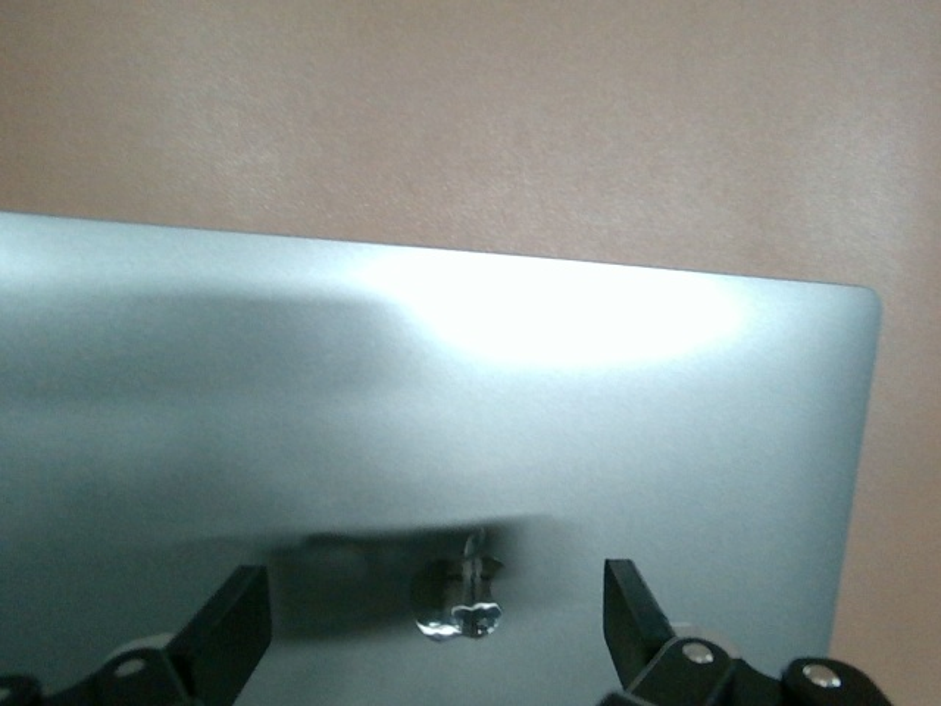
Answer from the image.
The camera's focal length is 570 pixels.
**Quick sanity check: is the laptop closer than 12 centimetres to the end effector tips?
[a] Yes
[b] No**
a

